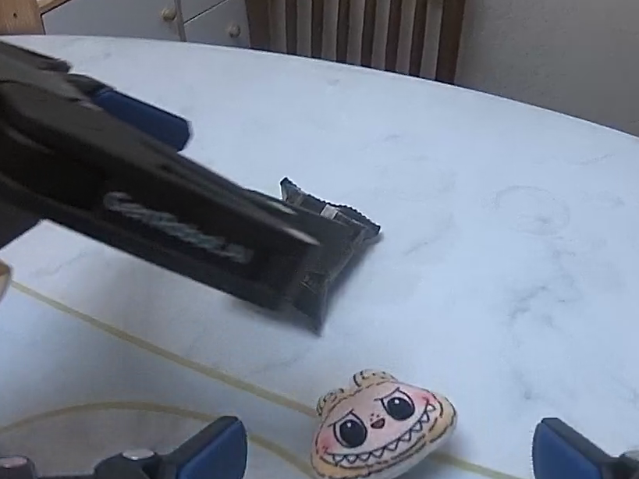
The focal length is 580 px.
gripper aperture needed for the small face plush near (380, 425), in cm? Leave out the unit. 5.0
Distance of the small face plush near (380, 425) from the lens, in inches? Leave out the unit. 7.8
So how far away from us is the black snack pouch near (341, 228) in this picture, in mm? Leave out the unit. 285
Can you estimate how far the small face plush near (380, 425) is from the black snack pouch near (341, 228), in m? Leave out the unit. 0.118
